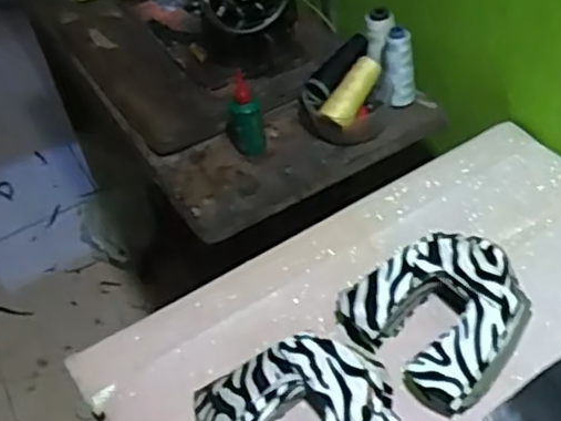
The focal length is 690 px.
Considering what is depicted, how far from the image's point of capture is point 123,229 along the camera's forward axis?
1843mm

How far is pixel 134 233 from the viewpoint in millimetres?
1822

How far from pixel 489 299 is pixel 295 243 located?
242 millimetres

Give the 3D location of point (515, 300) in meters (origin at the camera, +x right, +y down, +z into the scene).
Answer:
(0.220, 0.084, 0.641)

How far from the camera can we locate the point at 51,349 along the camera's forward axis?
5.550ft

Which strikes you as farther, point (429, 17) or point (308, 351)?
point (429, 17)

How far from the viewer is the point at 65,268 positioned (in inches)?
76.52

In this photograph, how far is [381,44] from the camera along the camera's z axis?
0.96m

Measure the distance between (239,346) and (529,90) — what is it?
0.50 meters

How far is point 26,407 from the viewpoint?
1592mm

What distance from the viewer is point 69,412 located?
1.54 m

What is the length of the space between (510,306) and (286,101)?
47.7 centimetres

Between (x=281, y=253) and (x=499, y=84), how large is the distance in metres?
0.40

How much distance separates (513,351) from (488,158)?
28.3 centimetres

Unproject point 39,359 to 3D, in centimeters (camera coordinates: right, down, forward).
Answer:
(-54.8, 33.8, 165.1)

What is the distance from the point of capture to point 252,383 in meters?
0.65

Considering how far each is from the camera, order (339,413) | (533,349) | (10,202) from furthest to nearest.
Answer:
1. (10,202)
2. (533,349)
3. (339,413)

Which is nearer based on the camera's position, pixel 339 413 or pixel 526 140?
pixel 339 413

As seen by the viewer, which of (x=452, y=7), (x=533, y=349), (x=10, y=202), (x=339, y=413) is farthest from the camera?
(x=10, y=202)

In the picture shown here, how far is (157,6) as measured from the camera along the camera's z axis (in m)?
1.22

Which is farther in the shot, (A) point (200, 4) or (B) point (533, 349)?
(A) point (200, 4)

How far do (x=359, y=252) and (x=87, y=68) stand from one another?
0.61 m

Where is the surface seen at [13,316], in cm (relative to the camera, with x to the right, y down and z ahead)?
(-65.6, 25.9, 178.6)
